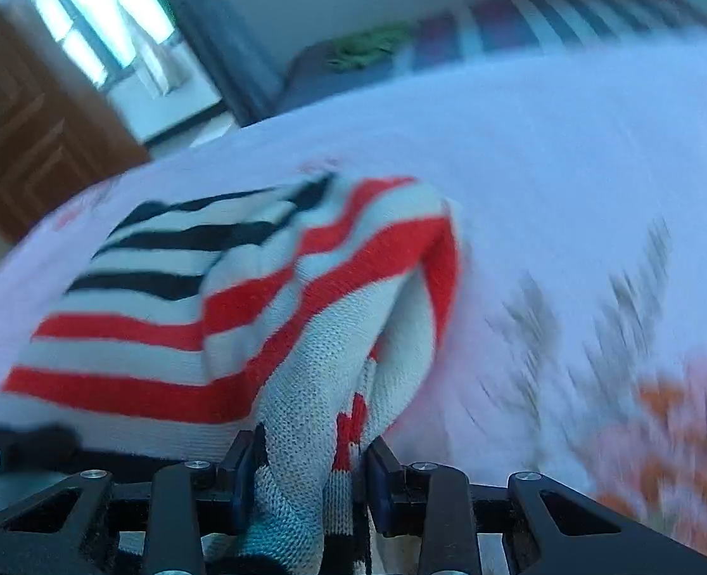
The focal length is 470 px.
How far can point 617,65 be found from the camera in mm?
246

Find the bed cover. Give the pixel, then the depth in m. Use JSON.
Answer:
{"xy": [598, 160], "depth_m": 0.191}

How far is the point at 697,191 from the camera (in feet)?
0.509

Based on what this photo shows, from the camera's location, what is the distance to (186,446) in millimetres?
133

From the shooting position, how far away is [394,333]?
0.134 m

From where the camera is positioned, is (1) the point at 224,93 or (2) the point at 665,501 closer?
(2) the point at 665,501

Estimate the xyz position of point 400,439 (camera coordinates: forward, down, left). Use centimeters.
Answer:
(12.6, 4.2, -1.4)

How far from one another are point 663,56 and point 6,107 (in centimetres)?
221.5

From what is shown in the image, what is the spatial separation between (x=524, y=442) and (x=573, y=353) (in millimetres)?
32

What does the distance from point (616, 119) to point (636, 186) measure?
5.9cm

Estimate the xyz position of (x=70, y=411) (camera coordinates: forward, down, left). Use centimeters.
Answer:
(14.0, 4.2, 10.0)

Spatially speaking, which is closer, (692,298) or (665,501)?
(665,501)

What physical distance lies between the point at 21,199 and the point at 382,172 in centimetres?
196.6

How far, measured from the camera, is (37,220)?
5.471ft

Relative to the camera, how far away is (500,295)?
159 mm

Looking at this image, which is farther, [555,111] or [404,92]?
[404,92]

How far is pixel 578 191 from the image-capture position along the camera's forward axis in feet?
0.599

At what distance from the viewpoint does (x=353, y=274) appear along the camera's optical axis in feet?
0.435
